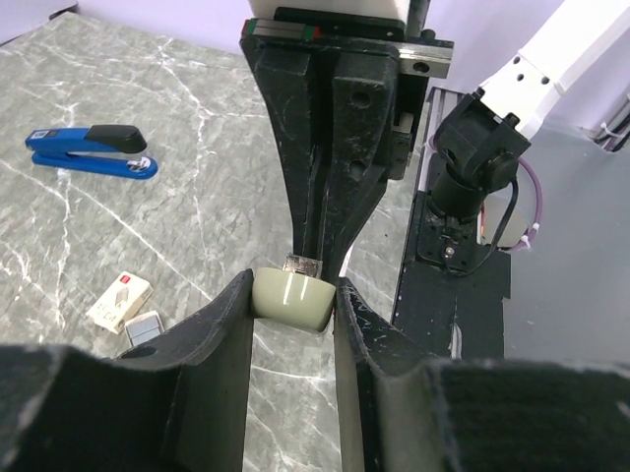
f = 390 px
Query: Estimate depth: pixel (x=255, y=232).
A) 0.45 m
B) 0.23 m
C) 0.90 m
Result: A) 0.45 m
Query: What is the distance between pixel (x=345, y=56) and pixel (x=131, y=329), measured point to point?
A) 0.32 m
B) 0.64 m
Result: A) 0.32 m
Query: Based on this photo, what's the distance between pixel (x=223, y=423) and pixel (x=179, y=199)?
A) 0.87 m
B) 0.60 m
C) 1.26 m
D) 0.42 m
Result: D) 0.42 m
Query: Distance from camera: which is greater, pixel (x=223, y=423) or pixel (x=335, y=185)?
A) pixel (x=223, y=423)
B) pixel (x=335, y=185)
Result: B) pixel (x=335, y=185)
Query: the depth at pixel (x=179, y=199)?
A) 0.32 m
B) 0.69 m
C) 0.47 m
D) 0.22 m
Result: C) 0.47 m
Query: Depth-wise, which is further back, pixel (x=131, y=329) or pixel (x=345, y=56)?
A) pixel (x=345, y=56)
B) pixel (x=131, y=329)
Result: B) pixel (x=131, y=329)
